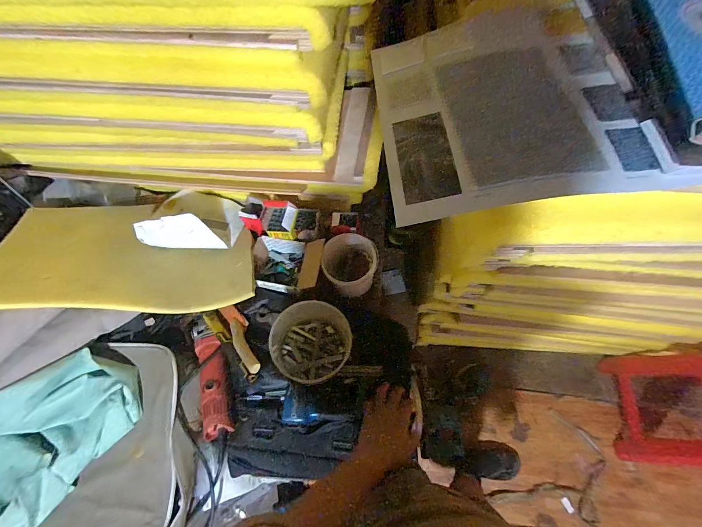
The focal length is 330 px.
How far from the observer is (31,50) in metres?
0.553

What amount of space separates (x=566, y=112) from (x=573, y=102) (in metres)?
0.015

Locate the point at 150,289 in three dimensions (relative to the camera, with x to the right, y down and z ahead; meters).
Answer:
(-0.430, 0.056, 0.696)

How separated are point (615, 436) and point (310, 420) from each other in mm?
1215

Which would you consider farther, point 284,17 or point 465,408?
point 465,408

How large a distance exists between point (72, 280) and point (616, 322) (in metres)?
1.539

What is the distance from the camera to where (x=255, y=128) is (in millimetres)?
634

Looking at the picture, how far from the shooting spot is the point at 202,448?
625 millimetres

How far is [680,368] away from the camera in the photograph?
1110 millimetres

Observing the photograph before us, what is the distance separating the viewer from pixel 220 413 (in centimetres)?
62.8

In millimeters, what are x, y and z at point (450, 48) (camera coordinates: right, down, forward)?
(124, -267, 404)

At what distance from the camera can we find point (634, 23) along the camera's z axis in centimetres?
35.9

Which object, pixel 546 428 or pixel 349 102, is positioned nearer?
pixel 349 102

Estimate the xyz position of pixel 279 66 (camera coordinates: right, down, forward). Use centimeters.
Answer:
(-11.3, -31.3, 51.7)

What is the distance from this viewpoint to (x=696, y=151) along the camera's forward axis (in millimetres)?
302

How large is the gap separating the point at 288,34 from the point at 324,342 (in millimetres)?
532

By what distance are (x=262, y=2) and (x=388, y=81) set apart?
0.728 feet

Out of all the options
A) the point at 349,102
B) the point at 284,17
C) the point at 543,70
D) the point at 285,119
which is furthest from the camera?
the point at 349,102

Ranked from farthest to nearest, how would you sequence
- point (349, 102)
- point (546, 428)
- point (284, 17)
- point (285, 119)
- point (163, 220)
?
point (546, 428) → point (349, 102) → point (163, 220) → point (285, 119) → point (284, 17)

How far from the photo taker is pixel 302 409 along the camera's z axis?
24.70 inches

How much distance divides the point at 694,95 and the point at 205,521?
3.049ft

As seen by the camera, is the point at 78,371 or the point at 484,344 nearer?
the point at 78,371

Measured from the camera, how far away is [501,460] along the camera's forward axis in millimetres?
1163
